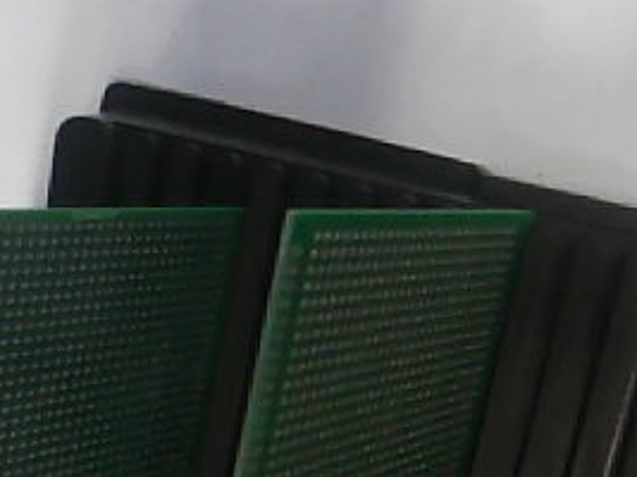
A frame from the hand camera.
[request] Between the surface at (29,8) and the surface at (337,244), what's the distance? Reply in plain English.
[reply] The straight-line distance between the surface at (29,8) and the surface at (337,244) is 151 millimeters.
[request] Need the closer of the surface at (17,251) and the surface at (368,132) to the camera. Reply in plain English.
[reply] Of the surface at (17,251) and the surface at (368,132), the camera is closer to the surface at (17,251).
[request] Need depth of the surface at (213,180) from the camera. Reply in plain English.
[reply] The camera depth at the surface at (213,180) is 242 millimeters.
